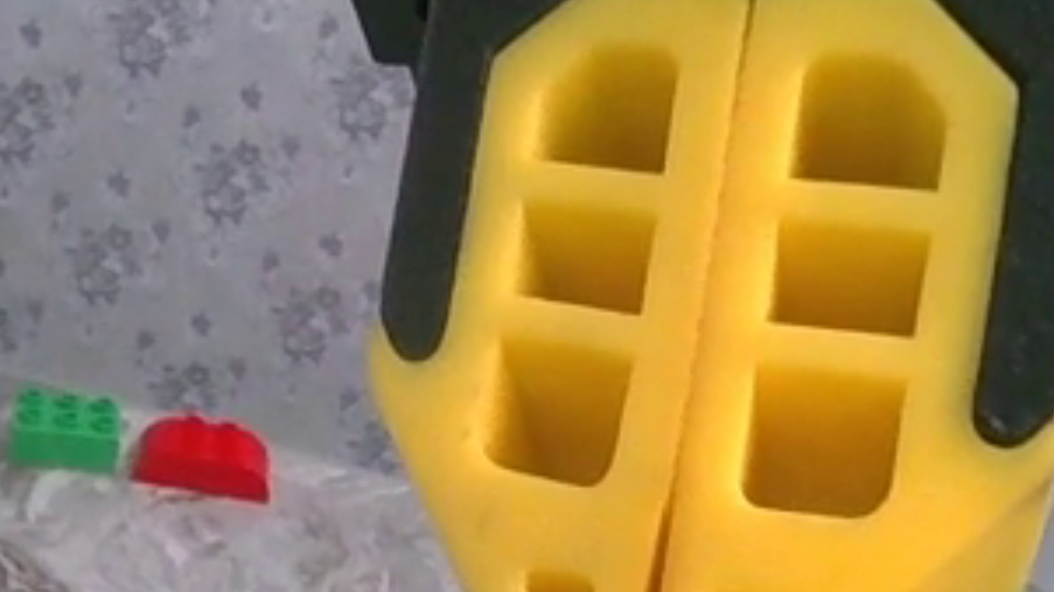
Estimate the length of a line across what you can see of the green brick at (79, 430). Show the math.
Actual span ≈ 4.7 cm
Endpoints: (11, 426), (120, 433)
Span in the image = √((120 − 11)² + (433 − 426)²) = 109 px
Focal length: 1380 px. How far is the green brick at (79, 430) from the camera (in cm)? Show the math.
Depth = focal length × actual span / span in the image = 1380 × 4.7 / 109 = 59.5 cm
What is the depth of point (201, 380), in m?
0.761
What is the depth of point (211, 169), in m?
0.714
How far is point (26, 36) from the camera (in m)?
0.695
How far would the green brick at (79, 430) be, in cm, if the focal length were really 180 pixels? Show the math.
Depth = focal length × actual span / span in the image = 180 × 4.7 / 109 = 7.8 cm
